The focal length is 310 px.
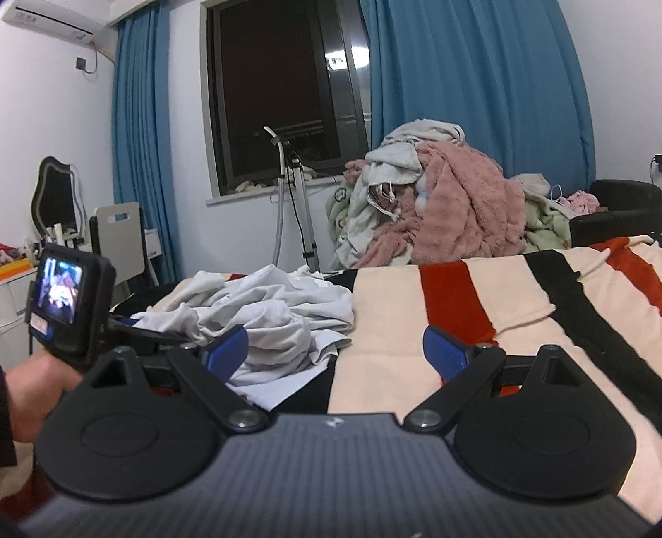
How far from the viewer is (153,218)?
5.470ft

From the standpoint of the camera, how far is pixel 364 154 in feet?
5.69

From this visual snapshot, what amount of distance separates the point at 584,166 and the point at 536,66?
2.248 feet

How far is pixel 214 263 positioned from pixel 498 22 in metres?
2.31

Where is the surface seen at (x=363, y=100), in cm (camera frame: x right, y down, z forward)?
(15.9, -91.8, 164.4)

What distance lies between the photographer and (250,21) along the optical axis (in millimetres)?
1558

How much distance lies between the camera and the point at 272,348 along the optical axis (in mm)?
291

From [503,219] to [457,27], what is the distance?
47.15 inches

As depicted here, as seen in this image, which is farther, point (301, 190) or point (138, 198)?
point (138, 198)

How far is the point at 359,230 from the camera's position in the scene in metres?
1.22

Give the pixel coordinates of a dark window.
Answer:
(286, 91)

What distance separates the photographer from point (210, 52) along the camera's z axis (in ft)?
5.28

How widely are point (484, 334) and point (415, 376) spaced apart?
0.12 m

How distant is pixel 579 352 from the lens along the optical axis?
0.882 feet

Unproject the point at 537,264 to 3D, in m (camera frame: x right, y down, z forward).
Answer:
(0.366, 0.015, 0.477)

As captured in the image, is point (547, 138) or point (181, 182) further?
point (181, 182)

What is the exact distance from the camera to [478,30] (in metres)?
1.28

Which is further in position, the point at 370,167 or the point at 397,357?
the point at 370,167

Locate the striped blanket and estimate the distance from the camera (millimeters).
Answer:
[393,315], 422 millimeters
